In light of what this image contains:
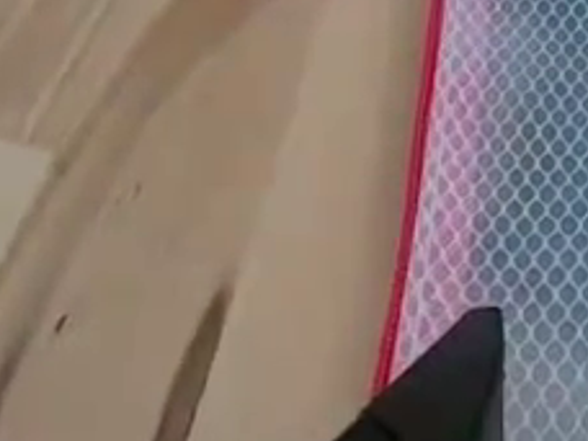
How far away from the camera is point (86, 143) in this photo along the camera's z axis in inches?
7.62

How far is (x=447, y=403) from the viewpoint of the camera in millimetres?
75

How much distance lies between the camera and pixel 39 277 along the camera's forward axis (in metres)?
0.178

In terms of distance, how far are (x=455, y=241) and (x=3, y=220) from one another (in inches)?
3.59

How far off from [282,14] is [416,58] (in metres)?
0.035

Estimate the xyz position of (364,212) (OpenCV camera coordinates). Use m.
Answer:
(0.016, -0.002, 0.187)

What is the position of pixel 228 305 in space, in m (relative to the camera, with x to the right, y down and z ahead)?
(-0.012, 0.017, 0.175)

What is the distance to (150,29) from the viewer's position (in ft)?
0.687

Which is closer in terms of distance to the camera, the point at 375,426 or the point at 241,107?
the point at 375,426

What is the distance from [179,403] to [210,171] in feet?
0.170

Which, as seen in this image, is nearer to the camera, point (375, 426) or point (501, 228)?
point (375, 426)

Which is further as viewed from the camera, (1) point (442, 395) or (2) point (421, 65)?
(2) point (421, 65)

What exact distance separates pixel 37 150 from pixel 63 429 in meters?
0.061

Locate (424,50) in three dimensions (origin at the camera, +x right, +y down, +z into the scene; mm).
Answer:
(33, -43, 209)

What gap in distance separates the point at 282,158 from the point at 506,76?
56 mm

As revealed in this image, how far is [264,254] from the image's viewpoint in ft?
0.594

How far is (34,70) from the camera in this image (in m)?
0.202

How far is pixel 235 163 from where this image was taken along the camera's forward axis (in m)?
0.192

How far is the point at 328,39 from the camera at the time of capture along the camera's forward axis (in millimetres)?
210

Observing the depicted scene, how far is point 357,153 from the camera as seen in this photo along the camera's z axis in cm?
19.4

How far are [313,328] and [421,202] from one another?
0.115 ft
